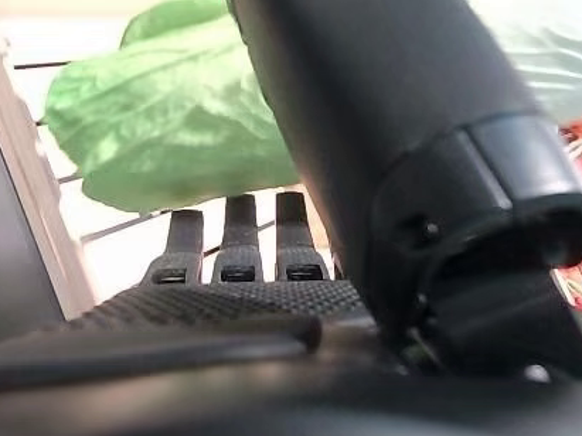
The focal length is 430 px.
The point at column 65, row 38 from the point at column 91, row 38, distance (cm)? About 3.3 cm apart.
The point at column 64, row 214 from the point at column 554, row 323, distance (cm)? About 38.5 cm apart.
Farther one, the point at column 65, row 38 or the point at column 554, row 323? The point at column 65, row 38 sits farther back.
